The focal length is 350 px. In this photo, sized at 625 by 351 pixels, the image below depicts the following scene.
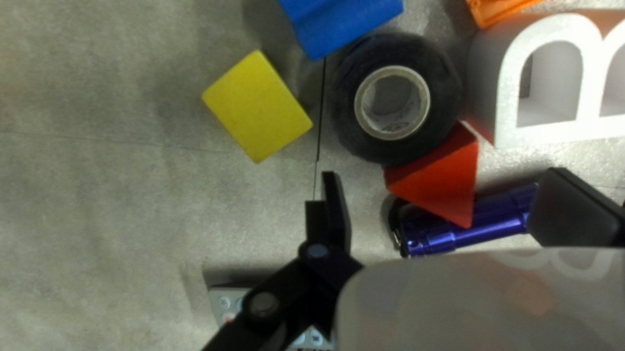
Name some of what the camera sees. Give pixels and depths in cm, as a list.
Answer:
- blue-purple flashlight [488, 221]: 17.8 cm
- black tape roll [445, 97]: 14.3 cm
- yellow block [257, 108]: 15.1 cm
- remote [225, 300]: 22.0 cm
- red triangular block [442, 178]: 14.9 cm

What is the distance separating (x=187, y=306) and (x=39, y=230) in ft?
0.365

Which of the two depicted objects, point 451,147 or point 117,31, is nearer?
point 451,147

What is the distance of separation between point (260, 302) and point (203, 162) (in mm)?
124

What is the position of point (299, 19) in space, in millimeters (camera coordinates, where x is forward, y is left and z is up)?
(131, 4, 60)

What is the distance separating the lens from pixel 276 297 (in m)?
0.097

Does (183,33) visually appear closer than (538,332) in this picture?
No

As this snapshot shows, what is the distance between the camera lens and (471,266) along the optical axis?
0.079m

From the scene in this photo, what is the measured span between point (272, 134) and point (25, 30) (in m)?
0.140

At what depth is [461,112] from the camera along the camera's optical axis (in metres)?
0.173

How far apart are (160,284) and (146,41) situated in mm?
162

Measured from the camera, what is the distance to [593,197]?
4.84 inches

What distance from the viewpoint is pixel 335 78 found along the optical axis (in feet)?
0.471

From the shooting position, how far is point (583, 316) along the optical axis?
6.7cm

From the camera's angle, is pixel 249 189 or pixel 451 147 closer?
pixel 451 147

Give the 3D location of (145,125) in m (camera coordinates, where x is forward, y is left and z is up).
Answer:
(0.194, 0.091, 0.029)

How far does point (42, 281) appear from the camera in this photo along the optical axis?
0.256 meters

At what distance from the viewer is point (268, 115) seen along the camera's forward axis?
0.152 metres
